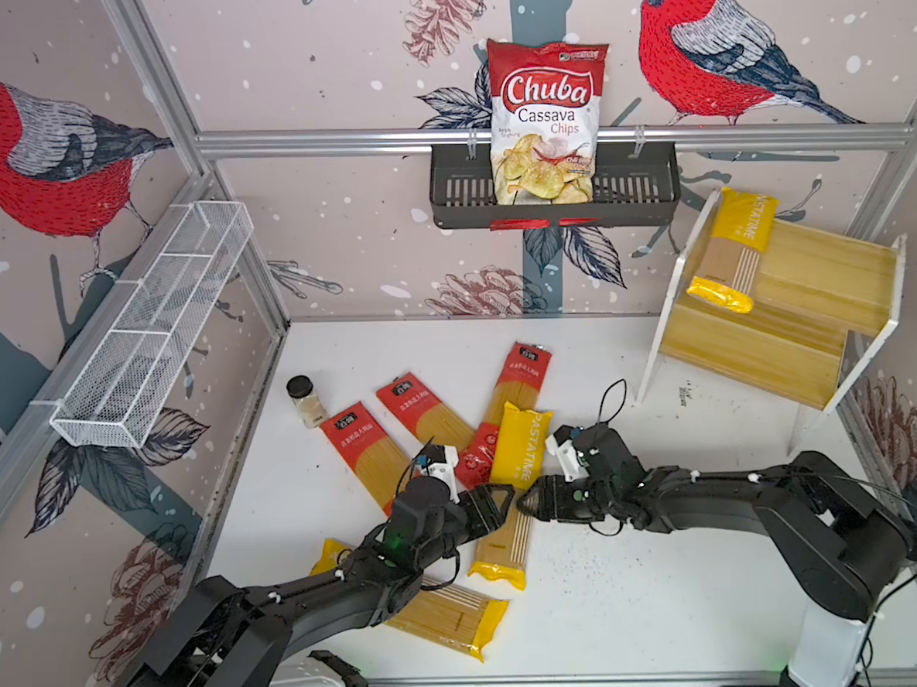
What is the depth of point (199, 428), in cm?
98.7
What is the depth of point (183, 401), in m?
0.96
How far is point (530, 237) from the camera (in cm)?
114.1
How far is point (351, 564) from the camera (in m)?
0.66
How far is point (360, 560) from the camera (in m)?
0.65
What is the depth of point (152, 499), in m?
0.86
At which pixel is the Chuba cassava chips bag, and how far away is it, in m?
(543, 136), 0.878 m
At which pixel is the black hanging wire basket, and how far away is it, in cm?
(636, 184), 96.2 cm
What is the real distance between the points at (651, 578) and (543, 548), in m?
0.17
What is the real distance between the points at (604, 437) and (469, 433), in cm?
34.4
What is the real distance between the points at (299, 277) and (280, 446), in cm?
37.4
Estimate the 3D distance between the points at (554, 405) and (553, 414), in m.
0.03
